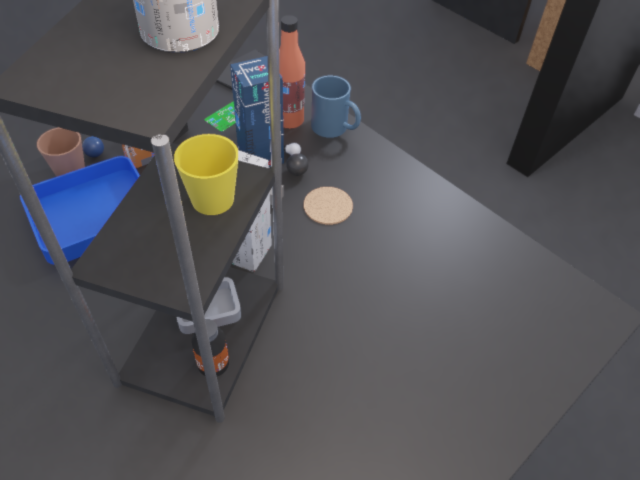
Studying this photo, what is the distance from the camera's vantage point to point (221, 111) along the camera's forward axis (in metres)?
1.33

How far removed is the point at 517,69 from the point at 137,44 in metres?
2.50

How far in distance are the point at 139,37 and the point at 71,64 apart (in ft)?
0.22

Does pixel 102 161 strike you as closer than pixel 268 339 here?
No

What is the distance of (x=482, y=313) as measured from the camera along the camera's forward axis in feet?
3.39

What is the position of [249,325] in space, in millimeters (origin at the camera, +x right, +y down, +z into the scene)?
(-110, 134, 986)

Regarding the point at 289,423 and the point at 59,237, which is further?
the point at 59,237

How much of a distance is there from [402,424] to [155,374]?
1.209 feet

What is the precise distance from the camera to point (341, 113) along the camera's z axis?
1252mm

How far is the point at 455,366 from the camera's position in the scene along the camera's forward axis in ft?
3.19

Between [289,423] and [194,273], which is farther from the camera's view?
[289,423]

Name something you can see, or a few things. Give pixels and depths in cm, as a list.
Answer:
- ball (297, 164): 118.7 cm

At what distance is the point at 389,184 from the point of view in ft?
3.98

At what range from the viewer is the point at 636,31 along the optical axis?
2.22 metres

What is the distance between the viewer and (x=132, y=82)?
1.764ft

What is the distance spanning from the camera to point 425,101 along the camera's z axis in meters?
2.61

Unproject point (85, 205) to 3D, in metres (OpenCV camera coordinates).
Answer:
(-0.428, -0.063, 1.149)

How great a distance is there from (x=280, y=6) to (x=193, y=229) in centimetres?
251.3
